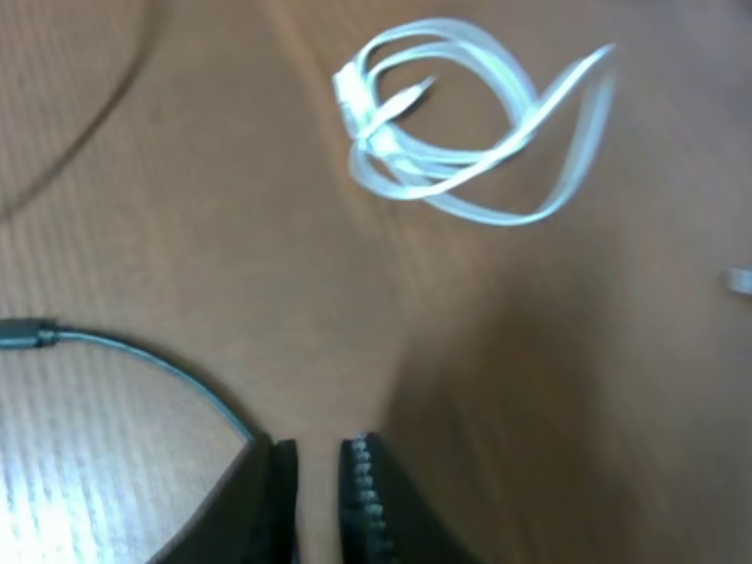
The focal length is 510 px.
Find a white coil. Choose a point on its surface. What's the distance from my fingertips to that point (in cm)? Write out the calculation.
Where the fingertips would meet: at (313, 463), depth: about 9.5 cm
White coil: at (431, 169), depth: about 25.1 cm
Forward = object depth - fingertip depth = 25.1 - 9.5 = 15.6 cm
Right of the fingertips: about 5.6 cm
Down from the fingertips: about -8.9 cm
Straight-line distance = sqrt(forward^2 + right^2 + down^2) = sqrt(15.6^2 + 5.6^2 + (-8.9)^2) = 18.8 cm
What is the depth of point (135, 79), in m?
0.24
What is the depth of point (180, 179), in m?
0.23
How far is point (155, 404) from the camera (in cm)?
19.9
